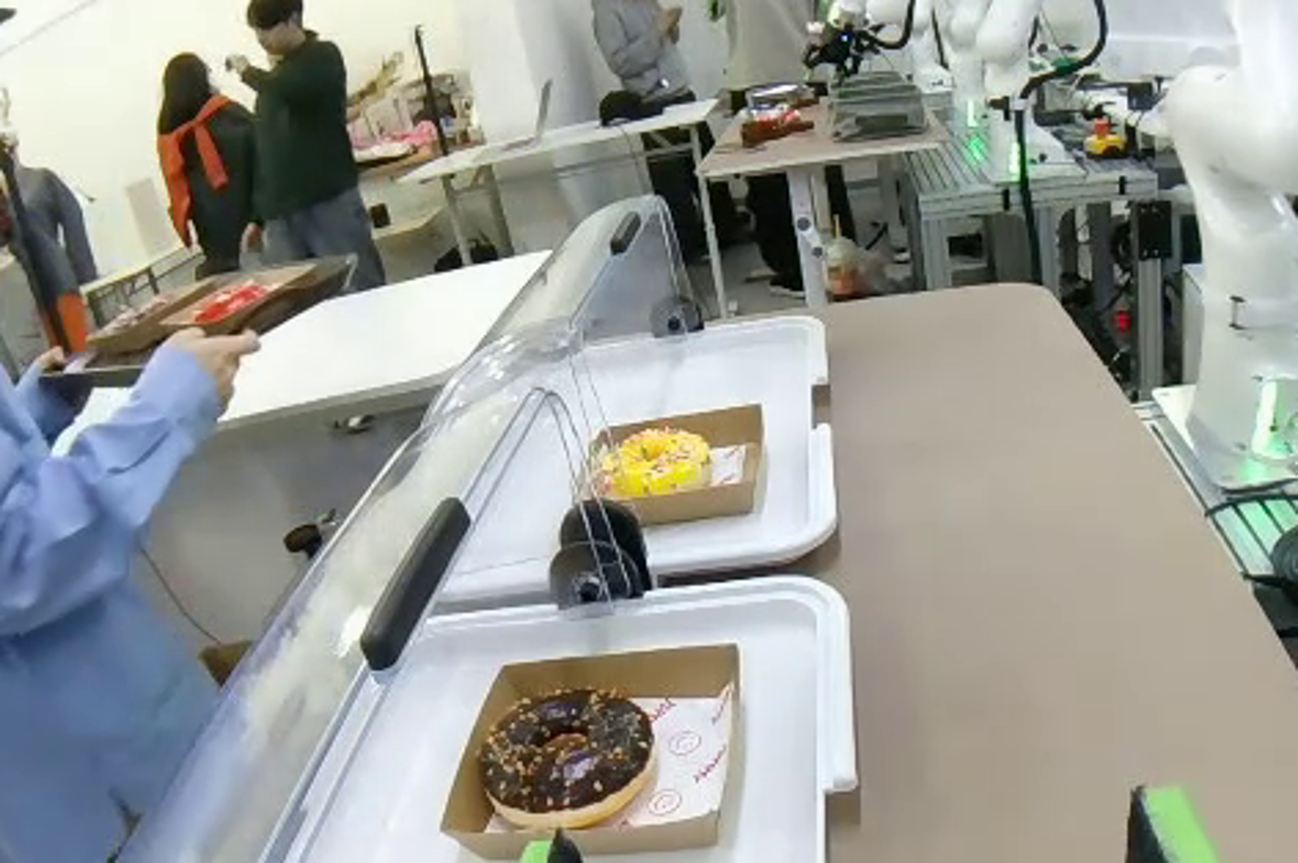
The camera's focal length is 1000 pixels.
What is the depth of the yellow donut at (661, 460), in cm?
77.0
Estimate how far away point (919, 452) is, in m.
0.78
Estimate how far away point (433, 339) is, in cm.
132.8
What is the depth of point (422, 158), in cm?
357.6
